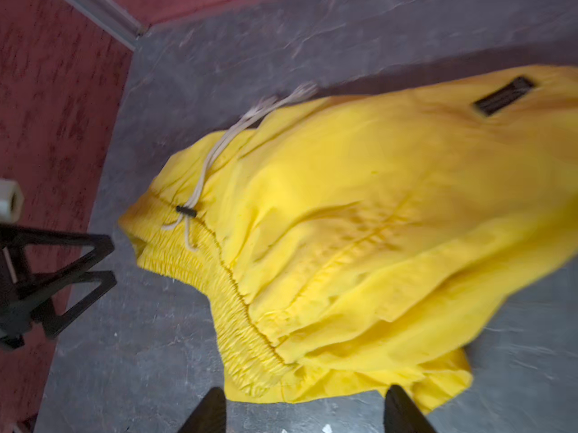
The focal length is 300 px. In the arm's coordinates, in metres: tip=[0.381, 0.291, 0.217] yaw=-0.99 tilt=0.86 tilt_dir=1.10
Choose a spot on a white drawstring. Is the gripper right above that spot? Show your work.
White drawstring: pixel (304, 91)
Going straight down, the gripper lands at: (402, 352)
Offset right in the picture ≈ -0.100 m
Offset up in the picture ≈ 0.271 m
Picture right, in the arm's axes = (cos(yaw), sin(yaw)) = (cos(-0.99), sin(-0.99)) = (0.549, -0.836)
Picture up, in the arm's axes = (-sin(yaw), cos(yaw)) = (0.836, 0.549)
Move = offset right * picture right + offset up * picture up = -0.100 * (0.549, -0.836) + 0.271 * (0.836, 0.549) = (0.172, 0.232) m
Goal = tip + move = (0.381, 0.291) + (0.172, 0.232) = (0.553, 0.523) m
Length of the move = sqrt(0.172^2 + 0.232^2) = 0.289 m
Lined up (within 0.02 m)? 0.289 >= 0.02, so no
